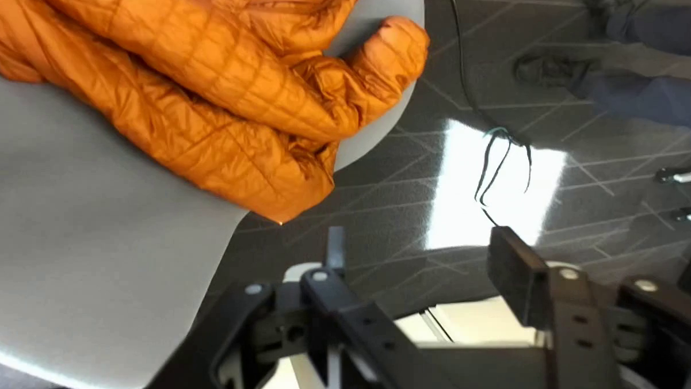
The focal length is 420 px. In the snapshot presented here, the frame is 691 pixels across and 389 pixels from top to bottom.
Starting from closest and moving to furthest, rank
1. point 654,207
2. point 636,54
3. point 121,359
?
point 121,359, point 636,54, point 654,207

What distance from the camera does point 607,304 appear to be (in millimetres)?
114

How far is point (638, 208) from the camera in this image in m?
2.12

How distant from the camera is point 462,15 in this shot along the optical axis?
1284 millimetres

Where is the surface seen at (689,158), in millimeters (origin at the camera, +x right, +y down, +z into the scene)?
(1650, -173, 2043)

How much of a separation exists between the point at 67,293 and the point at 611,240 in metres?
2.40

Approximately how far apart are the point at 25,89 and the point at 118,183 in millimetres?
140

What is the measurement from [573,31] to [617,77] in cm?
26.4

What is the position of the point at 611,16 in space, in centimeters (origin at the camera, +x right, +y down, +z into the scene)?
(87.6, -58.4, 140.1)

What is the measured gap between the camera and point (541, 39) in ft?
4.66

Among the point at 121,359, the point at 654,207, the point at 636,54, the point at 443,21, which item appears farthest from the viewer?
the point at 654,207

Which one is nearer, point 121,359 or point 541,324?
point 541,324

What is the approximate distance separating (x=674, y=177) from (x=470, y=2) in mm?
1495

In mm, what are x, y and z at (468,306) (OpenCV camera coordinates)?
(535, 490, 1840)

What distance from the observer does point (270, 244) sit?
1.50 metres

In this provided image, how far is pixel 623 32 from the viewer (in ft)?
4.60

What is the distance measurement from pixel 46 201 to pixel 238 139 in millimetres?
232

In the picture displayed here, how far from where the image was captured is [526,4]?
134.0 cm

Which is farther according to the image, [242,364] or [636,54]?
[636,54]

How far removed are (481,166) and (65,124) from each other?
1376mm

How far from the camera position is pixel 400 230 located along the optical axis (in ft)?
5.25

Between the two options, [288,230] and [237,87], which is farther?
[288,230]

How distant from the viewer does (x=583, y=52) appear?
4.918 feet
